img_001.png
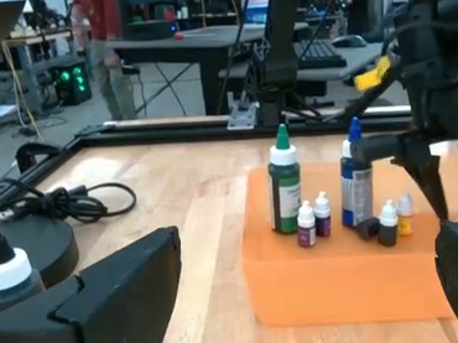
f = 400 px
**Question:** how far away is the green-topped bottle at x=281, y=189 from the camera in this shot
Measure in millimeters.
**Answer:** 414 mm

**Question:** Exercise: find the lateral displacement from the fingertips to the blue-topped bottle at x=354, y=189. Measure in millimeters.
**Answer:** 77 mm to the right

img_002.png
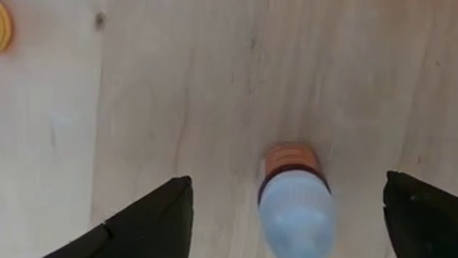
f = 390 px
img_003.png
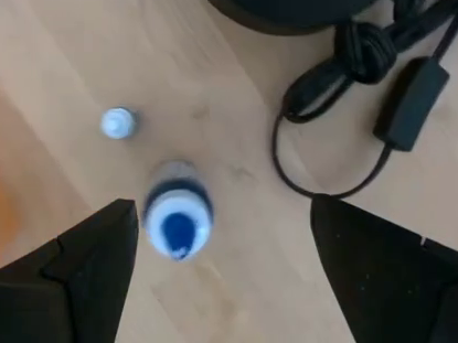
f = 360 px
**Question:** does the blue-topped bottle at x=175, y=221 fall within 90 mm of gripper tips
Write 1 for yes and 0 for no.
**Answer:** 1

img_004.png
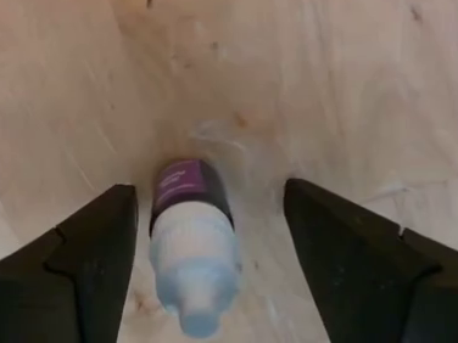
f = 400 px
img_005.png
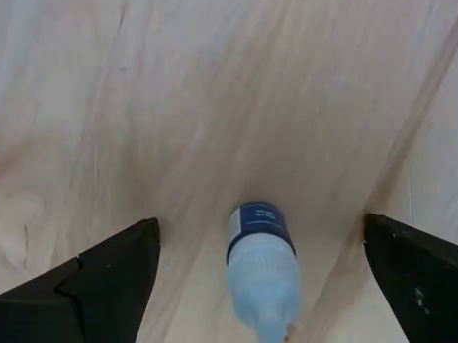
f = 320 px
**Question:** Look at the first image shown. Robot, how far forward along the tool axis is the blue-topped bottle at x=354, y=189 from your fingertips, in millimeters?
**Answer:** 282 mm

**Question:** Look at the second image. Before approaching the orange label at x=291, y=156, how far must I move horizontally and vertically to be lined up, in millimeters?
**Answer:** 2 mm to the right, 7 mm up

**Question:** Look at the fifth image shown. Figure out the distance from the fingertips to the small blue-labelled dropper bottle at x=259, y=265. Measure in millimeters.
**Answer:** 30 mm

